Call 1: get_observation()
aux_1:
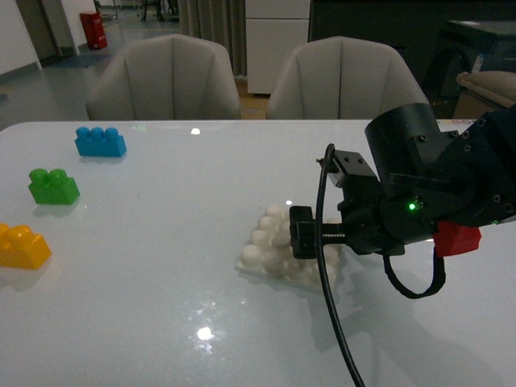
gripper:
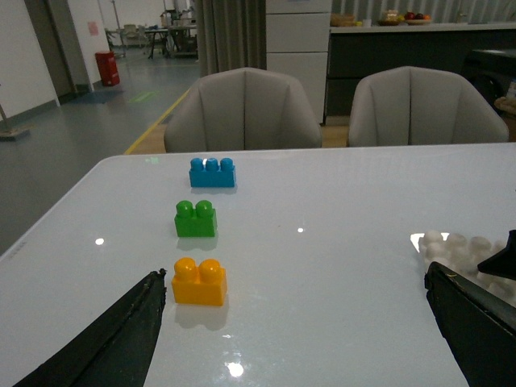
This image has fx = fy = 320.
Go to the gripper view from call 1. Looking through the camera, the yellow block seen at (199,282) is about 41 cm away.
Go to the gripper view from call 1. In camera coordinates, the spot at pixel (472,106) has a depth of 101 cm.
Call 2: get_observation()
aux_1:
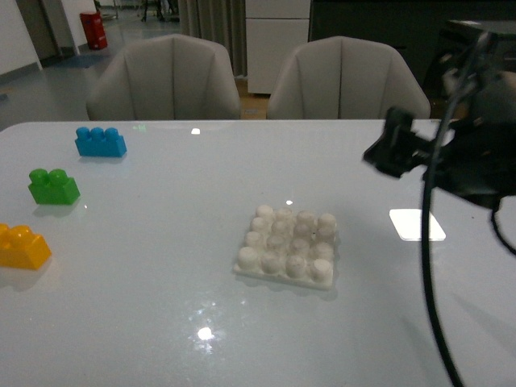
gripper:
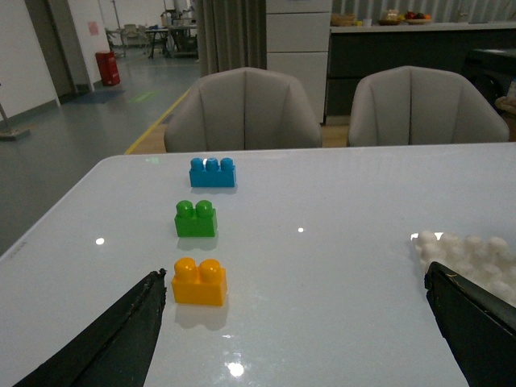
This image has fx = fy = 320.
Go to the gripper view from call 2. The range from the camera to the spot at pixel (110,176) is 78 cm.
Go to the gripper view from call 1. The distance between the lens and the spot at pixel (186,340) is 38 cm.
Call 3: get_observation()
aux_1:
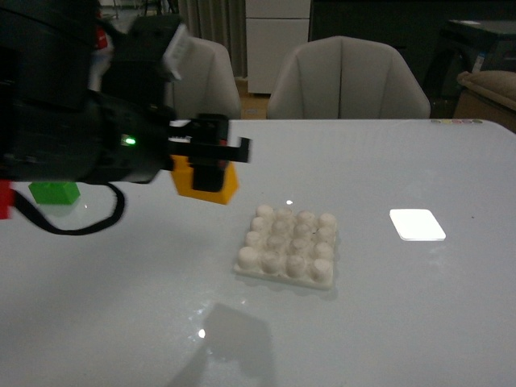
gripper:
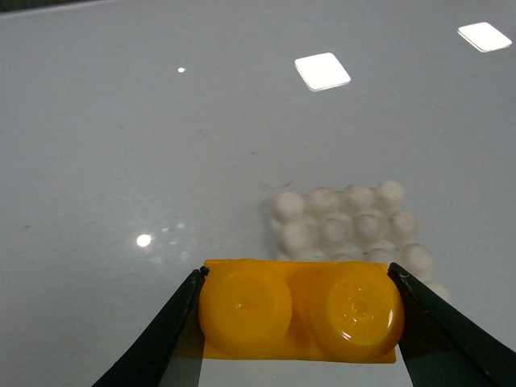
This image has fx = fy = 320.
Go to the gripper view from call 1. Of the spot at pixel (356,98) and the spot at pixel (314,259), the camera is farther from the spot at pixel (356,98).
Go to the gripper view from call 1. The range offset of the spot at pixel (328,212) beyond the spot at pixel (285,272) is 14 cm.
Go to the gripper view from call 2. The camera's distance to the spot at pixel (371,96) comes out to 103 cm.
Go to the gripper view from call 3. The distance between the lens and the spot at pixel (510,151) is 36 cm.
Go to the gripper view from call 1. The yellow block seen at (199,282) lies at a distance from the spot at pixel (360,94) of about 87 cm.
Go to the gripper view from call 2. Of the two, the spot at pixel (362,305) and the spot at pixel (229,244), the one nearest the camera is the spot at pixel (362,305).
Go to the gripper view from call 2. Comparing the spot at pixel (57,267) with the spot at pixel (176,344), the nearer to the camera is the spot at pixel (176,344).
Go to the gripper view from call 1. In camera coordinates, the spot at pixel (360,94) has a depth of 104 cm.
